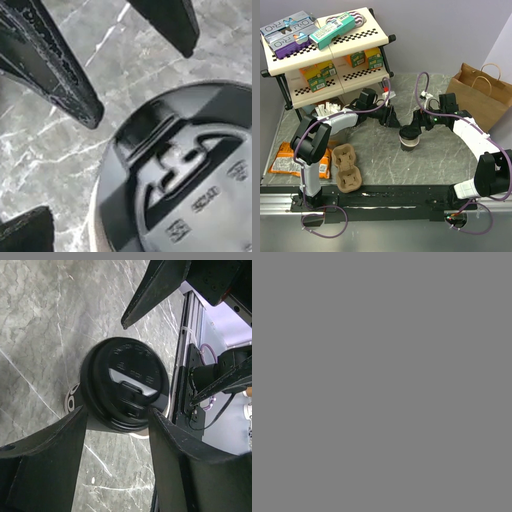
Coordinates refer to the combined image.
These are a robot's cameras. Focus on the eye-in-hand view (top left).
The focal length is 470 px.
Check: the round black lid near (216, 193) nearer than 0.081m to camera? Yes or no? no
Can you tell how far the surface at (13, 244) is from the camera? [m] Approximately 0.122m.
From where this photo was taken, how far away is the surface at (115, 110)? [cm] About 34.8cm from the camera.
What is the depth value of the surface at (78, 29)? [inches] It's 14.7in away.
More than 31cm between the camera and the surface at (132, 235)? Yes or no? no
